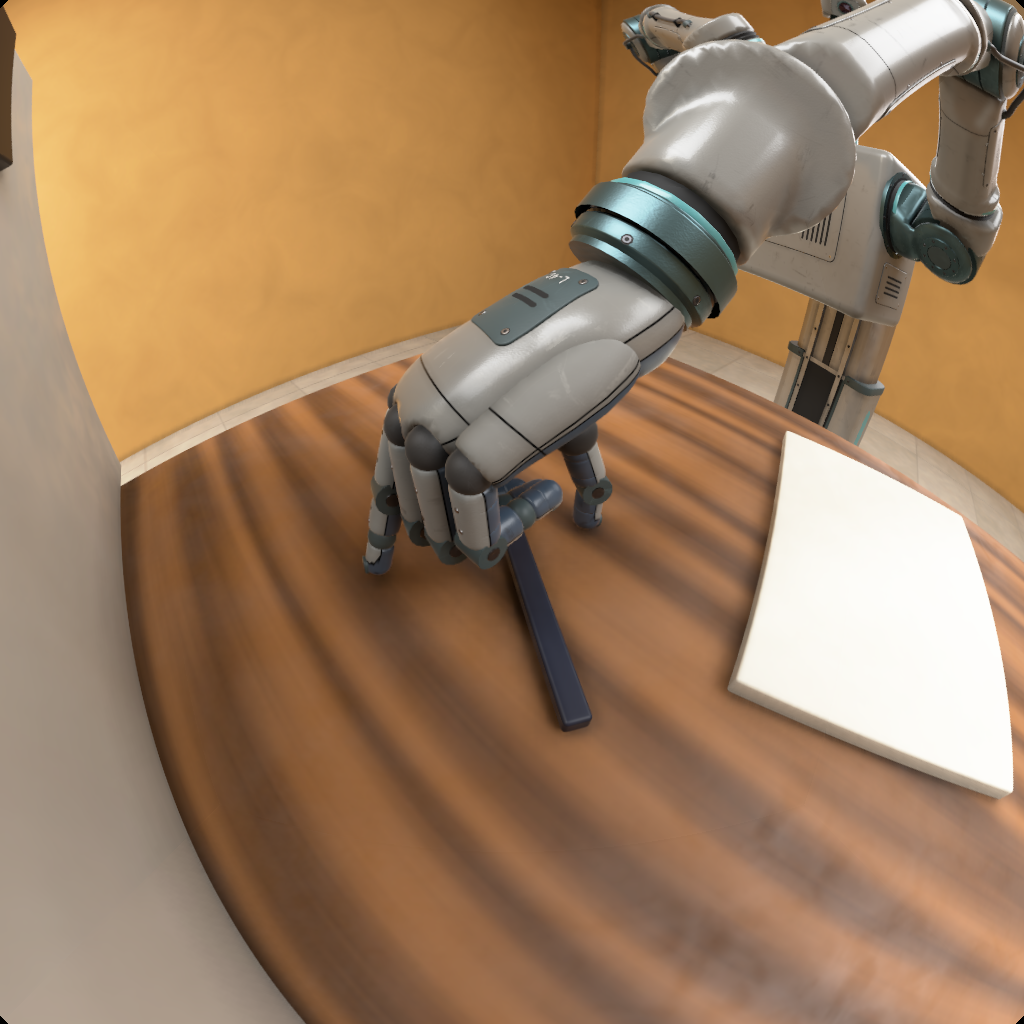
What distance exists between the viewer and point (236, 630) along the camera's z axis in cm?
18.0

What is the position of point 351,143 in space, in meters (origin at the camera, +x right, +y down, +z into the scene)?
(-0.922, -2.116, 1.727)

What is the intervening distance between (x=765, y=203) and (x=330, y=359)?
110.71 inches

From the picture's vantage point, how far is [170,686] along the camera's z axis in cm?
15.1

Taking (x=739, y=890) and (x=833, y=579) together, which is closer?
(x=739, y=890)

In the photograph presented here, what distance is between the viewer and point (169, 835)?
0.089 meters

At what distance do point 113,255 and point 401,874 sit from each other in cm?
259.1

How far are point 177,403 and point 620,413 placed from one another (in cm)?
254.3

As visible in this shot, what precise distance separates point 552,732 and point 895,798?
0.169 m

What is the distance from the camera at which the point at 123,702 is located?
120mm

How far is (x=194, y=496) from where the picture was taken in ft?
0.846

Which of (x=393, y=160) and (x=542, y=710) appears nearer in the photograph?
(x=542, y=710)

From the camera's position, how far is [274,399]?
215.4 cm

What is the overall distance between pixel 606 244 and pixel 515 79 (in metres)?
3.595

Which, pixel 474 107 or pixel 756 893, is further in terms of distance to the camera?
pixel 474 107

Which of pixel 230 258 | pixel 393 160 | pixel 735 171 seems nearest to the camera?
pixel 735 171

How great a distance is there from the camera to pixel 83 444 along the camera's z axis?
19.7 cm

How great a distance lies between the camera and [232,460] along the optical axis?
0.291m

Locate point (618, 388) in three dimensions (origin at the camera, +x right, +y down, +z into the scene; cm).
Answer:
(3.2, -3.7, 12.4)

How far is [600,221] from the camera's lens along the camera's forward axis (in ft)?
0.377

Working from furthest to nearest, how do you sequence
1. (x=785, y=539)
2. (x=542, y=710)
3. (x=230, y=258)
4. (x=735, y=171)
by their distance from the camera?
(x=230, y=258) > (x=785, y=539) > (x=542, y=710) > (x=735, y=171)

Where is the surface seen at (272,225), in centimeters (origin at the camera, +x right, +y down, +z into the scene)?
(-130.4, -155.9, 174.1)

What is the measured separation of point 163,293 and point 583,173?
3.360 m
